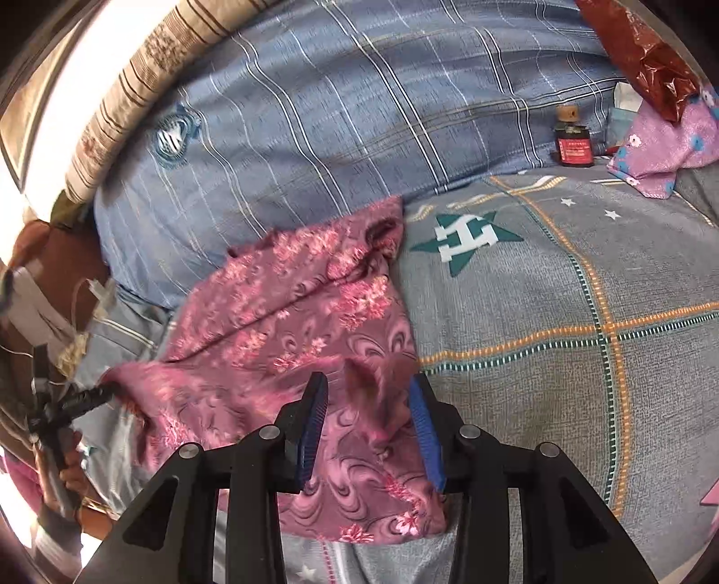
How far does pixel x=261, y=306 sit from pixel x=385, y=518? In mm, please.
252 mm
I need the actual distance from pixel x=512, y=338 to pixel x=209, y=216, not the on-screen one. In mm, please.
531 mm
Is the distance from the camera to pixel x=261, y=306 smaller than the distance from the camera to pixel x=512, y=338? Return a boolean.
false
Taking pixel x=551, y=238 as the closer one, how much farther is pixel x=318, y=202? In mm, please.
217 mm
Please report the distance between the lens and pixel x=320, y=482. In mm, please.
167 mm
What's the range from the camera to pixel x=209, y=216? In mm, please.
458 mm
Guess how far pixel x=385, y=518 is from the lens. In mm, please.
135 mm
